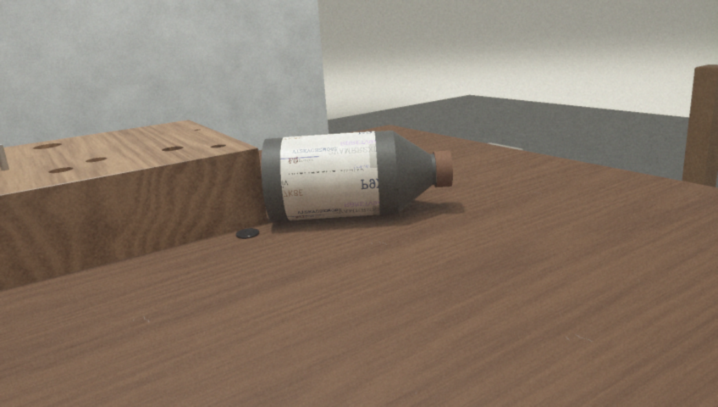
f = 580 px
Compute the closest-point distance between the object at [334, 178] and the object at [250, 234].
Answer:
1.3 cm.
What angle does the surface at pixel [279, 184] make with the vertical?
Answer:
9°.
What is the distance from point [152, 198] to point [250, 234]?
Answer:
7.7 cm.
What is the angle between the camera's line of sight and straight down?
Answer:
72°.
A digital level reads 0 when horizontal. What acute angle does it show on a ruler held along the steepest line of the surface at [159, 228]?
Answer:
90°.
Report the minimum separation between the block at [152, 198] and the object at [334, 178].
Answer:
0.5 cm.
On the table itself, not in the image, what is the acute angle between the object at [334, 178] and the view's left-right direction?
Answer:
0°.
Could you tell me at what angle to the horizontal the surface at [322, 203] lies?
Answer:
68°.
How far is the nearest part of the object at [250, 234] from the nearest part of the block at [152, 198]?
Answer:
0.6 cm.
